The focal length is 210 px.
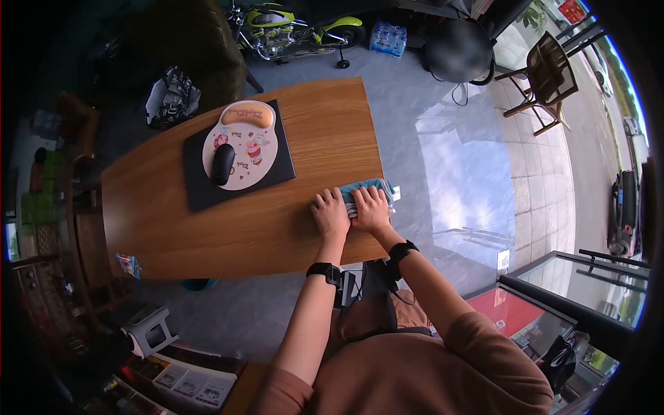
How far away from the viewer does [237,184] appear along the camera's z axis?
0.494m

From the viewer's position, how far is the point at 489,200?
48.18 inches

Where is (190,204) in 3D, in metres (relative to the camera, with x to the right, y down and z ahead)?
(-0.380, -0.016, 0.482)

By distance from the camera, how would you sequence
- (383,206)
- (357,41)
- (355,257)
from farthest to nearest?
1. (357,41)
2. (355,257)
3. (383,206)

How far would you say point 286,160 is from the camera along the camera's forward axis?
0.500 m

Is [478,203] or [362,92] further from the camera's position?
[478,203]

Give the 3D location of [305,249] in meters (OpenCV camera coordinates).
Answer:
(-0.066, 0.099, 0.529)

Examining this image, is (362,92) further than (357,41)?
No

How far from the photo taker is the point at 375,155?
0.514 m

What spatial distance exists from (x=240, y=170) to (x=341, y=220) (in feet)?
0.933

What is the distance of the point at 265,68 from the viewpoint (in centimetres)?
115.9

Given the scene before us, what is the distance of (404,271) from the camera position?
0.353 meters

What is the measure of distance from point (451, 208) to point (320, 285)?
1225mm

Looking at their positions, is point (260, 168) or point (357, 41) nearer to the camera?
point (260, 168)

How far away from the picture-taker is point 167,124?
0.713m

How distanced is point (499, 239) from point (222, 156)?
179.3cm

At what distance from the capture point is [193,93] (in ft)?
2.387

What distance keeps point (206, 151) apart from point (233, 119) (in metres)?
0.116

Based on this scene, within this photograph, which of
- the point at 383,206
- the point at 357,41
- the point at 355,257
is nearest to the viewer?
the point at 383,206

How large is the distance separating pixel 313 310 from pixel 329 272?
7.8 centimetres

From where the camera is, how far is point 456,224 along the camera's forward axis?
4.023ft

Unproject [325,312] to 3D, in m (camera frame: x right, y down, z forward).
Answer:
(-0.009, 0.154, 0.295)

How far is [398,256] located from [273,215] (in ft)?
0.992
